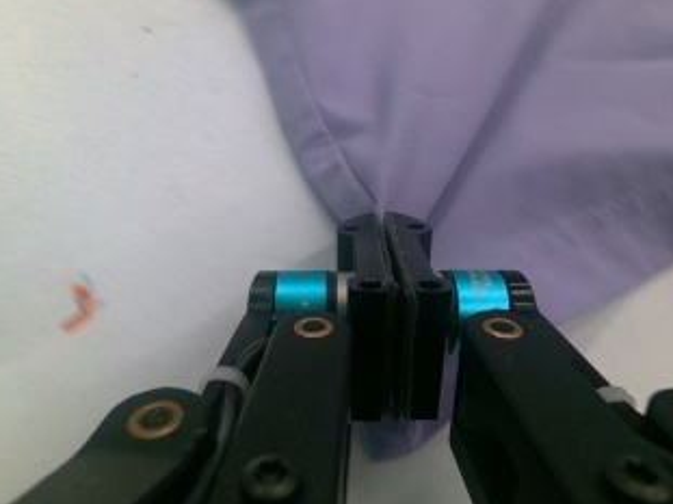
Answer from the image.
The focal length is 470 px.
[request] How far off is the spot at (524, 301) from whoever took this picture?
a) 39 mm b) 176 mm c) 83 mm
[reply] c) 83 mm
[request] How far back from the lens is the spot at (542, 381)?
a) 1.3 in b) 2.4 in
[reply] b) 2.4 in
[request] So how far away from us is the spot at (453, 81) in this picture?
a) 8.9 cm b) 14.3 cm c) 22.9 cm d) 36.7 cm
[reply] b) 14.3 cm
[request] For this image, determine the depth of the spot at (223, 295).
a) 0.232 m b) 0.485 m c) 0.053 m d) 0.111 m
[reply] d) 0.111 m
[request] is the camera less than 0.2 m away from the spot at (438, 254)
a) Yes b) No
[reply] a) Yes
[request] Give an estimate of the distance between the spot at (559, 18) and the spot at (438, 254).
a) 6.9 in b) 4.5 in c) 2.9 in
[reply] b) 4.5 in
